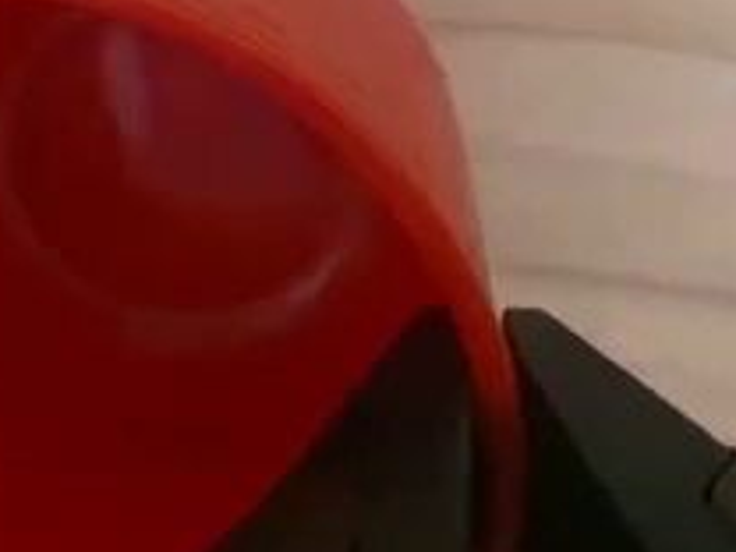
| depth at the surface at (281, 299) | 0.173 metres. |
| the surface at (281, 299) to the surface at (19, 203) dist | 0.040 metres. |
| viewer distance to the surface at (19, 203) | 0.167 metres. |
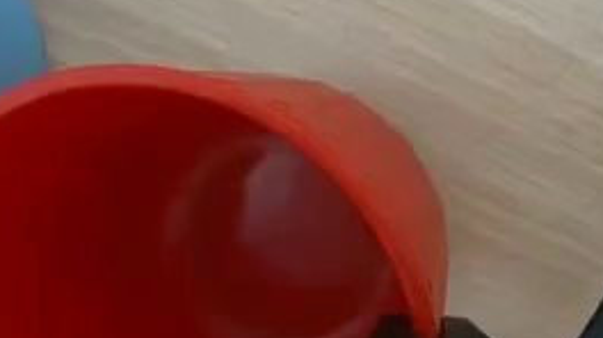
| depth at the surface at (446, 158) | 0.181 metres. |
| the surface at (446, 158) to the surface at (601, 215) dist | 0.040 metres. |
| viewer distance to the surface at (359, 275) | 0.175 metres. |
